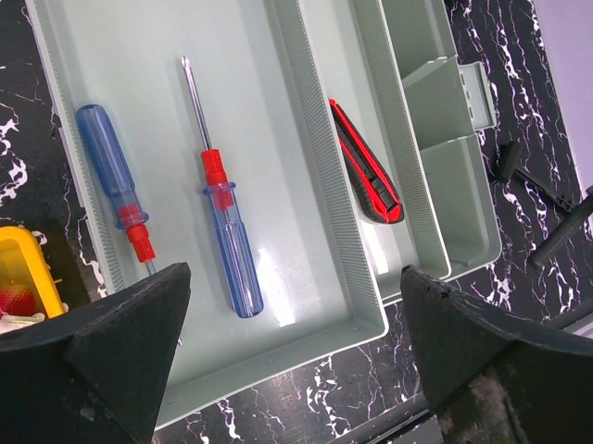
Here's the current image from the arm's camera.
> How much distance separates the camera from the point at x=343, y=396 in centimetres?
49.8
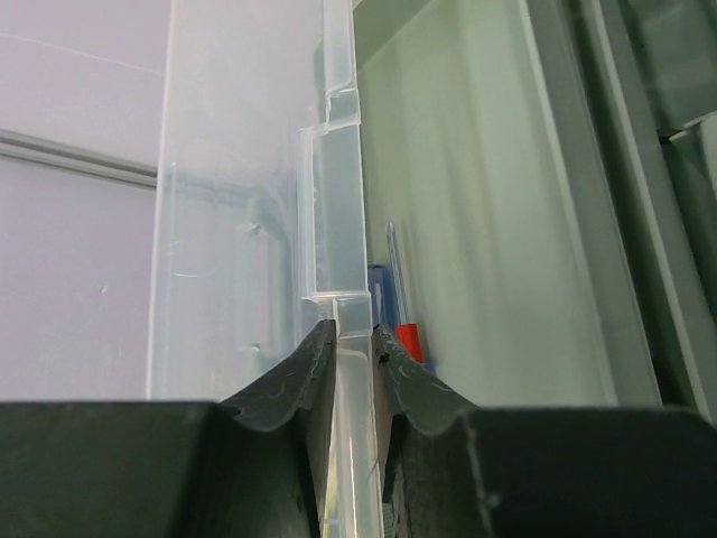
> How much distance separates the camera from the point at x=103, y=59 in centimetres?
50.0
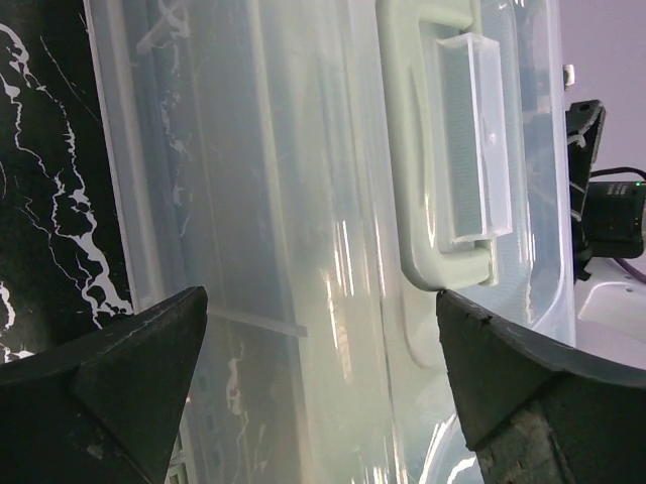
> How much distance separates the camera from the point at x=482, y=320 in centimetres?
10.9
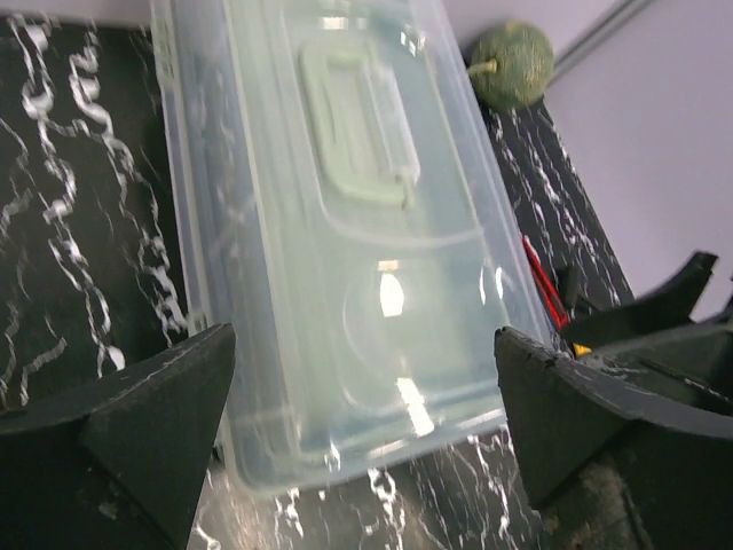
> How much distance separates the camera from the point at x=61, y=380 in centimetres?
33.6
